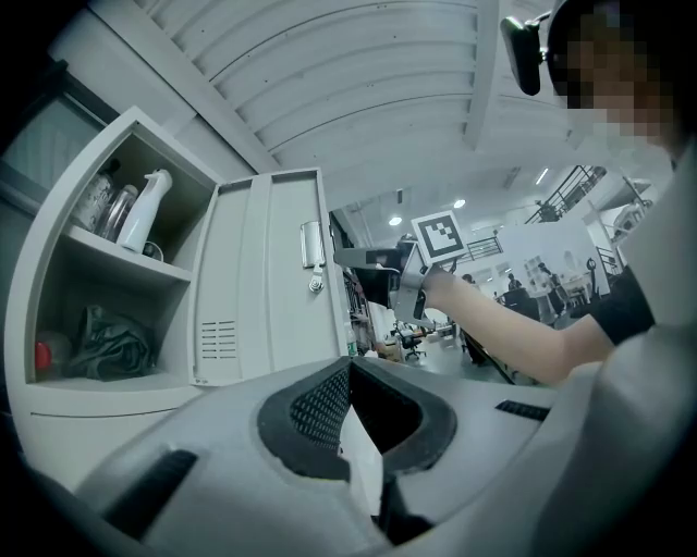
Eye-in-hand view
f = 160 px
### Depth ordering question: pixel (404,193) in front of pixel (382,336) relative to the camera? (yes/no)
yes

### What is the true 3D distance from pixel (404,193) to pixel (338,125)? Report lengths in inches.
154.6

### Of pixel (342,135) and pixel (271,309), which one is farther from the camera?
pixel (342,135)

### How far is pixel (338,125) from me, looking through this camera? Report lengths in inches.
39.9

### Which is the closer of the two, pixel (244,274) or pixel (439,291)?
pixel (439,291)

### Roughly how far is pixel (382,336) from pixel (244,274) in the actual scene? Report lengths in inches.
208.4

